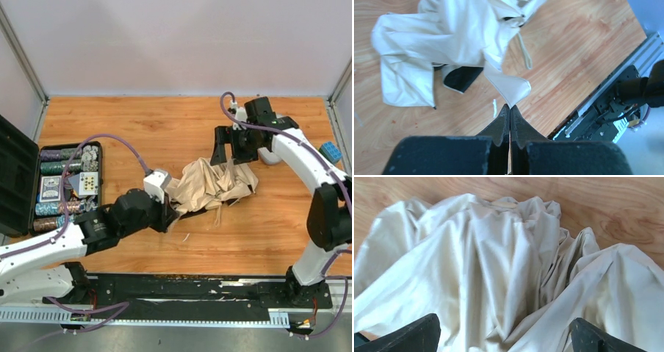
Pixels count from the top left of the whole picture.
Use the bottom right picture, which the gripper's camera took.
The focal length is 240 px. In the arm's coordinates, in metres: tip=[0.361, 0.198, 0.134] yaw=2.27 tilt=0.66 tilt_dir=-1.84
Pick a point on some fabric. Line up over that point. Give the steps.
Fabric: at (503, 269)
Where the gripper would land: (516, 308)
Error right in the picture ≈ -0.013 m
Error up in the picture ≈ 0.024 m
Picture right, in the arm's axes = (cos(yaw), sin(yaw)) = (cos(2.27), sin(2.27)) = (-0.644, 0.765)
Picture up, in the arm's axes = (-sin(yaw), cos(yaw)) = (-0.765, -0.644)
Move = error right * picture right + error up * picture up = -0.013 * (-0.644, 0.765) + 0.024 * (-0.765, -0.644) = (-0.010, -0.025) m
New position = tip + move = (0.361, 0.198) + (-0.010, -0.025) = (0.351, 0.173) m
Distance to move = sqrt((-0.010)^2 + (-0.025)^2) = 0.027 m
Lined up to begin with (within 0.02 m)? 0.027 >= 0.02, so no
